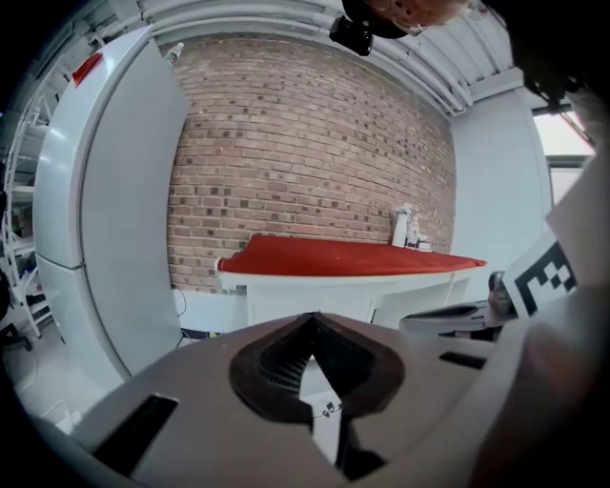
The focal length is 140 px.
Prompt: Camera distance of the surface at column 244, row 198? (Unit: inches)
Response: approximately 29.6in

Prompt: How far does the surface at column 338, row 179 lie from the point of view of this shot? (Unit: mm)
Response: approximately 863mm

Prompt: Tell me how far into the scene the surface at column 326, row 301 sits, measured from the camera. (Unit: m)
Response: approximately 0.312m

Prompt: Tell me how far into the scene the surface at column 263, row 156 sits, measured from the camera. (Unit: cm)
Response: approximately 73.6cm

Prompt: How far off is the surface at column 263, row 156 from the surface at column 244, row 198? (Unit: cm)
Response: approximately 26.6cm

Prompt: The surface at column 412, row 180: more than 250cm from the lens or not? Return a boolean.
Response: false

